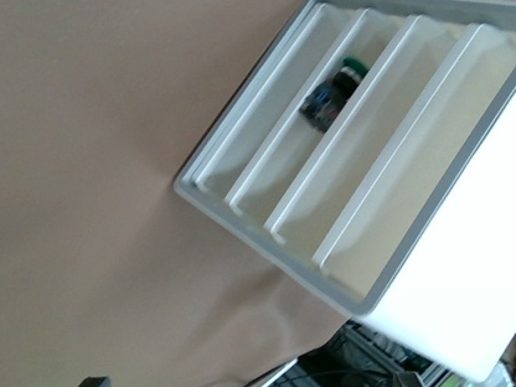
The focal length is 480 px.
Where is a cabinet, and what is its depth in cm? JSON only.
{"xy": [481, 199], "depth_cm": 38.4}
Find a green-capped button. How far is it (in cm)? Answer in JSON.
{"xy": [333, 93], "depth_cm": 48.6}
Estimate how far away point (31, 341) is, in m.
0.507
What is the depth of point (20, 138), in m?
0.420
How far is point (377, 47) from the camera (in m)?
0.493
